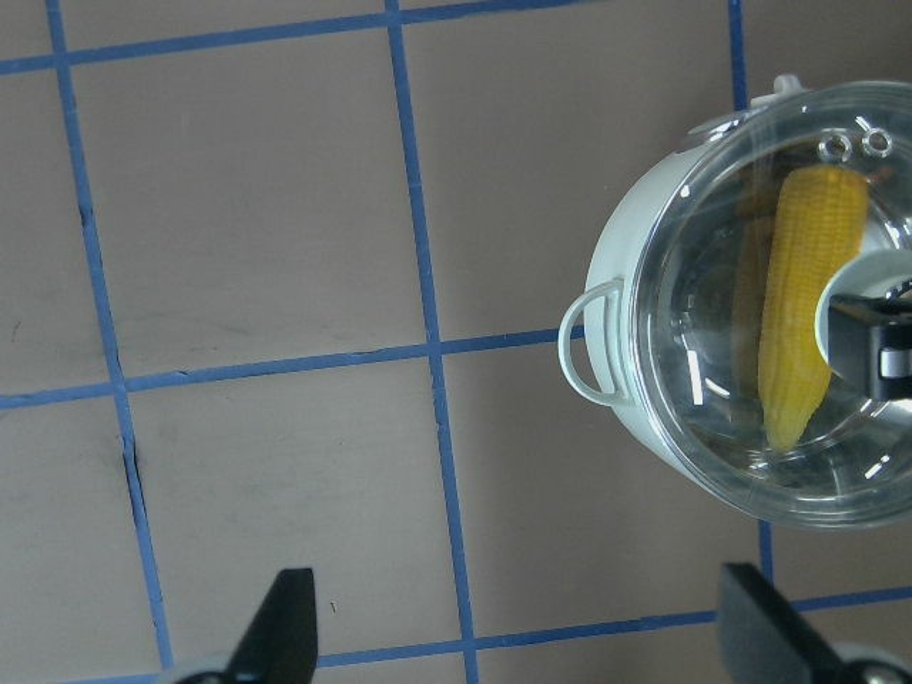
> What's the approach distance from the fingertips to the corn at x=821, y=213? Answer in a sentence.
To be level with the corn at x=821, y=213, the gripper must still advance 24.4 centimetres.
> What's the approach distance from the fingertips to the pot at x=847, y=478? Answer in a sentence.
To be level with the pot at x=847, y=478, the gripper must still advance 23.1 centimetres.
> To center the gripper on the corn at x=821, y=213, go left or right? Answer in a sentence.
The side of the gripper that the corn at x=821, y=213 is on is the right.
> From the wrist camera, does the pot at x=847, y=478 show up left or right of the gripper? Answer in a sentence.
Aligning the TCP with the pot at x=847, y=478 requires a shift to the right.
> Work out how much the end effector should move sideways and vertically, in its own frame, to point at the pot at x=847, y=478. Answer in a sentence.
To center the pot at x=847, y=478 on the tool axis, the gripper moves 22.1 centimetres right and 4.8 centimetres down.
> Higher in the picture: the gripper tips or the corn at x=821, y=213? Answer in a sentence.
In the picture, the corn at x=821, y=213 appears higher than the gripper tips.
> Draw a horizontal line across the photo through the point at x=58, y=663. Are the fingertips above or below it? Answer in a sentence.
The fingertips appear above the point at x=58, y=663 in the photo.
